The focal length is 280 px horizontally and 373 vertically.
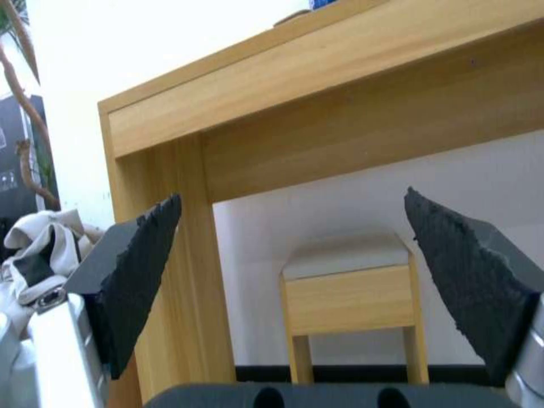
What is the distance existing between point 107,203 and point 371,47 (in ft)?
4.066

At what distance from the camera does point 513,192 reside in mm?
765

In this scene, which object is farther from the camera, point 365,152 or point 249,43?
point 365,152

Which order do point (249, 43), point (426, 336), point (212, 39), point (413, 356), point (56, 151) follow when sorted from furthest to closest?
point (56, 151)
point (212, 39)
point (426, 336)
point (413, 356)
point (249, 43)

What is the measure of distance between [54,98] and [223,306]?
45.10 inches

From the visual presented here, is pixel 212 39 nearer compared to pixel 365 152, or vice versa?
pixel 365 152

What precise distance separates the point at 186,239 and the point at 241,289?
32.2 centimetres

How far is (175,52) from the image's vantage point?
108.4 centimetres

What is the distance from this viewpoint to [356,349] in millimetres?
926

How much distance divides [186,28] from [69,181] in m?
0.823

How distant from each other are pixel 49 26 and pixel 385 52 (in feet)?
5.120

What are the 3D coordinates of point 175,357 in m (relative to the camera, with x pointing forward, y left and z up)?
(0.722, 0.253, -0.304)

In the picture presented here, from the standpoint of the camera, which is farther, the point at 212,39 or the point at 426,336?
the point at 212,39

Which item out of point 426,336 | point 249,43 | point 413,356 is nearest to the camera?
point 249,43

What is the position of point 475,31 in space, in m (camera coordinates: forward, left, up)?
(0.409, -0.304, 0.193)

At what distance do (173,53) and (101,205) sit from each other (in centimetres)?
63.9

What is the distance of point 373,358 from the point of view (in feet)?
2.982

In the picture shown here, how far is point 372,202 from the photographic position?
890 millimetres

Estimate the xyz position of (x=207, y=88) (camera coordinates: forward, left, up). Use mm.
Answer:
(555, 130, 175)

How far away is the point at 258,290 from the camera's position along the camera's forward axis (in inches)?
40.95

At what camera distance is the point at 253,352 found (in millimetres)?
1059

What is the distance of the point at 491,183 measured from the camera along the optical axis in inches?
30.74

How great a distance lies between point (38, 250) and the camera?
0.728m
